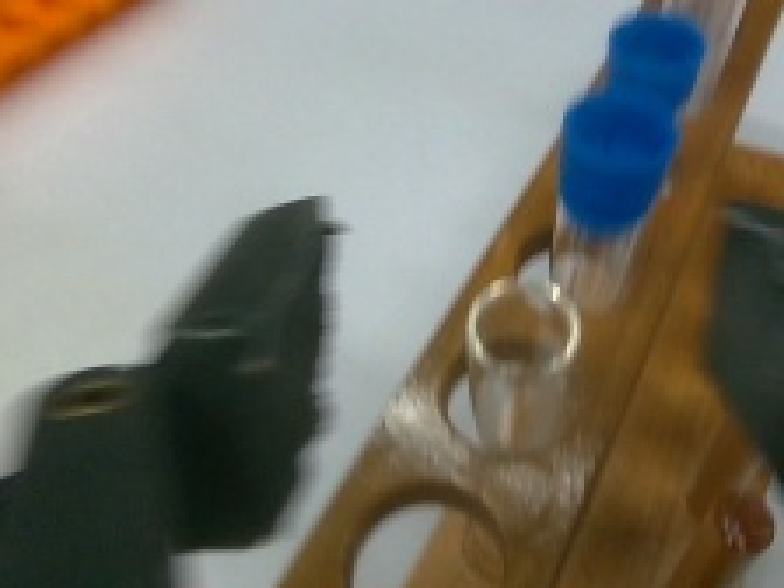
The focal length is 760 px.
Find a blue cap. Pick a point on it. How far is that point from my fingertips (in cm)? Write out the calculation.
Where the fingertips would meet: at (503, 261), depth ~ 11.2 cm
Blue cap: at (617, 120), depth ~ 11.1 cm
Forward = object depth - fingertip depth = 11.1 - 11.2 = -0.1 cm
Right of the fingertips ~ 1.7 cm
Down from the fingertips ~ -2.1 cm
Distance = sqrt(forward**2 + right**2 + down**2) = sqrt((-0.1)**2 + 1.7**2 + (-2.1)**2) = 2.7 cm
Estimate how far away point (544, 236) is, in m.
0.150
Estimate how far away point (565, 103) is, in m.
0.313
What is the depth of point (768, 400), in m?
0.081
